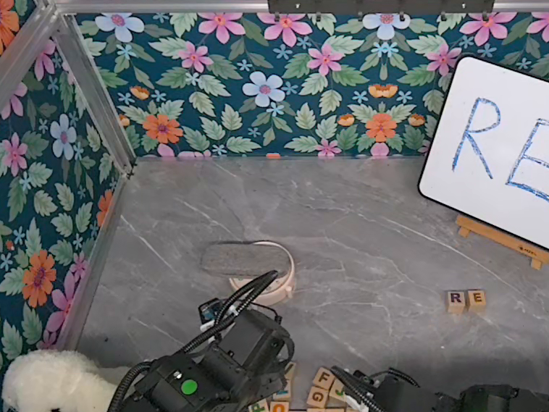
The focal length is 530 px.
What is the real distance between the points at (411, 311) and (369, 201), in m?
0.275
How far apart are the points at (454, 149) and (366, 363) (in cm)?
43.6
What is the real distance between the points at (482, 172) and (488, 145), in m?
0.057
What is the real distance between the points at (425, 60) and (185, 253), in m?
0.622
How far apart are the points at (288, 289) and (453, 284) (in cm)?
31.7
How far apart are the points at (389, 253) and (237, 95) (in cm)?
46.2
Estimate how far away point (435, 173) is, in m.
1.058
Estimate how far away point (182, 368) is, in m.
0.543
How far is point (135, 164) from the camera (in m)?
1.247
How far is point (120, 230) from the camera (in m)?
1.109
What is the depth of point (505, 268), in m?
1.050
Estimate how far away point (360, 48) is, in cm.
104.8
